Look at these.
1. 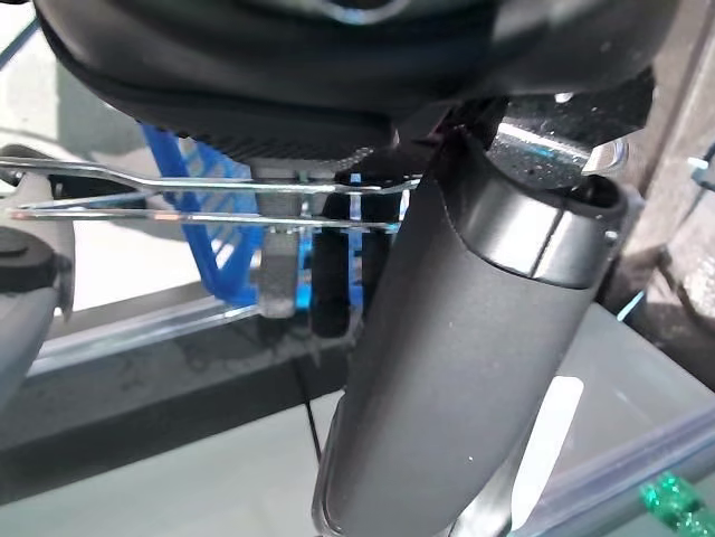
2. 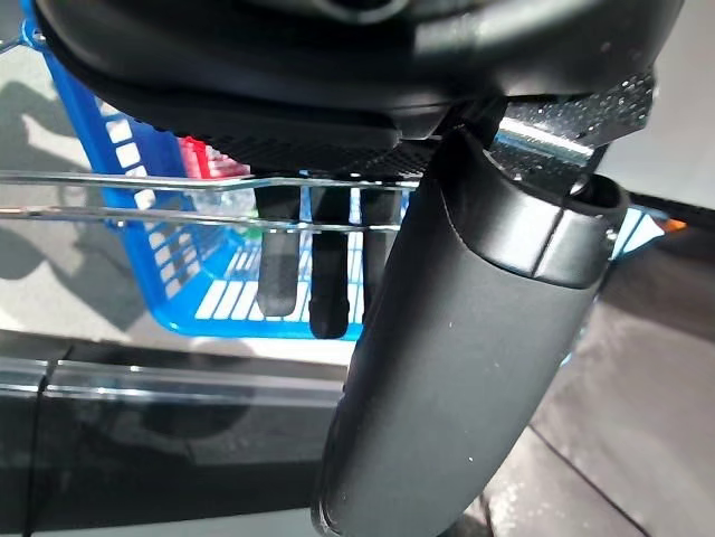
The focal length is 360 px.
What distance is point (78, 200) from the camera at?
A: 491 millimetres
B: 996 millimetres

A

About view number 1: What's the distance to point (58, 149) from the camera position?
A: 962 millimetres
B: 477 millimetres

B

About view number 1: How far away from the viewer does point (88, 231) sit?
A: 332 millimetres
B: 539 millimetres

B

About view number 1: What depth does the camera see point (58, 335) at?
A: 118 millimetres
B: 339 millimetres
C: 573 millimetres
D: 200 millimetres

C

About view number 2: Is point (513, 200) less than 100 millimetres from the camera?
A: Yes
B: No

A

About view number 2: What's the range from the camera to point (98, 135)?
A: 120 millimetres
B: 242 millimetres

B

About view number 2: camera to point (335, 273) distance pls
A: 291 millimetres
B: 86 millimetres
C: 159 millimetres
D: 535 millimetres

C

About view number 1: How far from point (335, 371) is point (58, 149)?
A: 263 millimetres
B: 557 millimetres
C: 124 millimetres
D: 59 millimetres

B

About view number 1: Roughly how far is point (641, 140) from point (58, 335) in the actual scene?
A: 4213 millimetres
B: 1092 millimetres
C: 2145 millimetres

B

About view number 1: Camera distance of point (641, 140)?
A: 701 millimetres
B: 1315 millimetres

A

